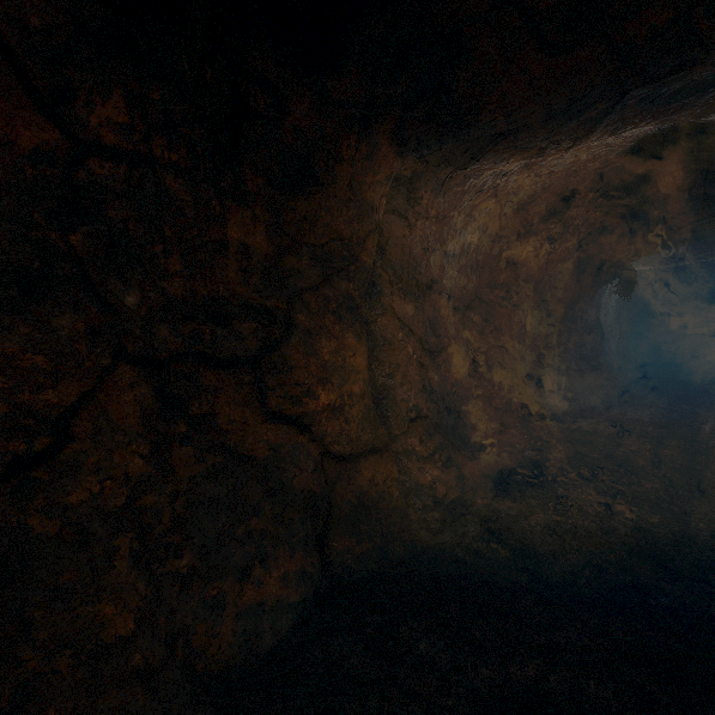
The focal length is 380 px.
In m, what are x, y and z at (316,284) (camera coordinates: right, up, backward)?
(-0.44, 0.78, -4.08)

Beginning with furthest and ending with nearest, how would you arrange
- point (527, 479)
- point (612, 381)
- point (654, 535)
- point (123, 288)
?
point (612, 381), point (527, 479), point (654, 535), point (123, 288)

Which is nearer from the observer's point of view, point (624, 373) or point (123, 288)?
point (123, 288)

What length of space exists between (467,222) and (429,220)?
1.05 m

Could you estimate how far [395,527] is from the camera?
4216 millimetres

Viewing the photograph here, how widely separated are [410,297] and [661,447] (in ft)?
20.5

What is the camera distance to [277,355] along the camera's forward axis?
3.69 meters

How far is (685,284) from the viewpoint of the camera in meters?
18.7

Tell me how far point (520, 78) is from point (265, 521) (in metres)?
4.37

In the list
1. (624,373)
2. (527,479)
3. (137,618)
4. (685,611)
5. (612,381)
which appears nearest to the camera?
(137,618)

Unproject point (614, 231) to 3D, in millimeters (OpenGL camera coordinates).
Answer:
(5453, 2671, -8081)

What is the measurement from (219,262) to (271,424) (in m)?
1.58

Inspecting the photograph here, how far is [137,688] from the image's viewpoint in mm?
2339

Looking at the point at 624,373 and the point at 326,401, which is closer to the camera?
the point at 326,401

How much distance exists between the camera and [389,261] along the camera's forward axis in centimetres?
526

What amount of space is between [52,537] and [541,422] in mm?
7313

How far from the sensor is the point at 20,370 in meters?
2.44

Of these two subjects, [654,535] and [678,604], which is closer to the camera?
[678,604]

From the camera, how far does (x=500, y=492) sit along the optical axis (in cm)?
549

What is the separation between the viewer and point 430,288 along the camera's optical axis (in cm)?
593

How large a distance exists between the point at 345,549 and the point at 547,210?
21.5ft

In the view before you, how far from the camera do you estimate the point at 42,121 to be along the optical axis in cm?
227

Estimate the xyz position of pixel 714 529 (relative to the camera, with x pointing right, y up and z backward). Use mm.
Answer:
(4303, -2074, -4694)
